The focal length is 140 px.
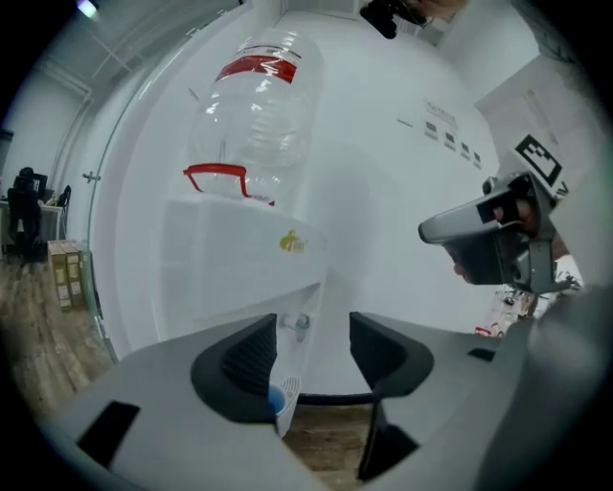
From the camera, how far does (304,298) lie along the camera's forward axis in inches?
12.09

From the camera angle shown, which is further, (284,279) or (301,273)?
(301,273)

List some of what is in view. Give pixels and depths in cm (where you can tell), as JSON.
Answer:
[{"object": "metal tap", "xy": [298, 325], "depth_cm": 23.8}, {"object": "cup", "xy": [279, 398]}]

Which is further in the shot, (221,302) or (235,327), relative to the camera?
(221,302)

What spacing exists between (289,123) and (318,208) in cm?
36.4

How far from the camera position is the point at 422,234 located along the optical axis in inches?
5.18

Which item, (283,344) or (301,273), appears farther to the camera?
(283,344)

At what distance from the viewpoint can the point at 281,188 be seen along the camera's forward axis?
475 millimetres

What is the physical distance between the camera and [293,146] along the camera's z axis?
1.534 ft

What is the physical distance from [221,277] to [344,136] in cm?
60.9

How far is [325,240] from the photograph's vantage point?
27.8cm

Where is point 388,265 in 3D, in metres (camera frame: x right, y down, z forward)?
(0.302, 0.075, 0.499)

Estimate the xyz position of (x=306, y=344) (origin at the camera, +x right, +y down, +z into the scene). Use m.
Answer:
(-0.005, 0.267, 0.342)

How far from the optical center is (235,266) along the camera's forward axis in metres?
0.124

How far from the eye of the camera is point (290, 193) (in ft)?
1.567

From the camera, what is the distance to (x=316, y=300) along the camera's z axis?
12.57 inches

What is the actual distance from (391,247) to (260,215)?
1.666 feet

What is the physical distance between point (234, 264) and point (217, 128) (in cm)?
67.8
